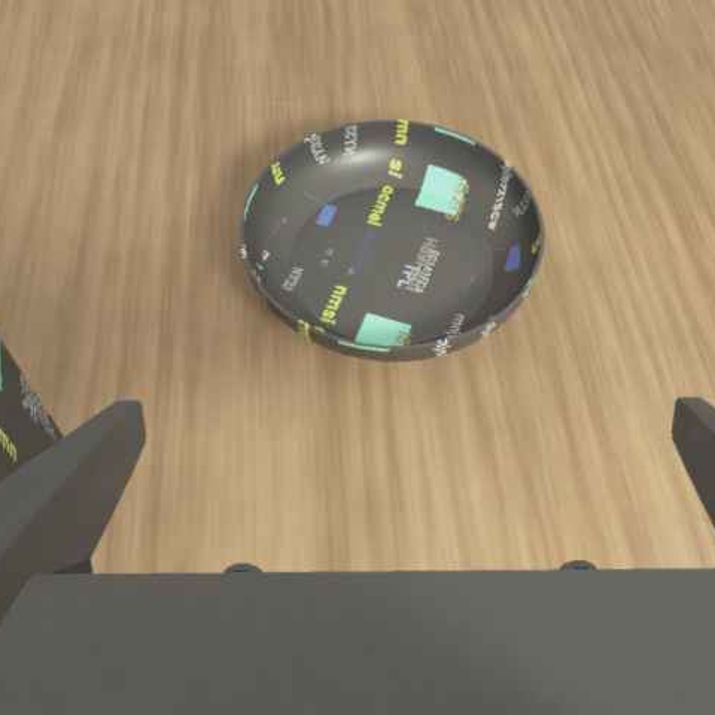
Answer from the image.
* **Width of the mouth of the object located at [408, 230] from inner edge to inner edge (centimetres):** 11.5
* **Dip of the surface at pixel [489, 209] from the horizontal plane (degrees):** 36
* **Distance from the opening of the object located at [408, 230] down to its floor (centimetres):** 2.2
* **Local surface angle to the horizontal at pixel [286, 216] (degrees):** 35
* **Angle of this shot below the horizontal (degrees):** 57
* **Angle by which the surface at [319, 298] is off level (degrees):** 0
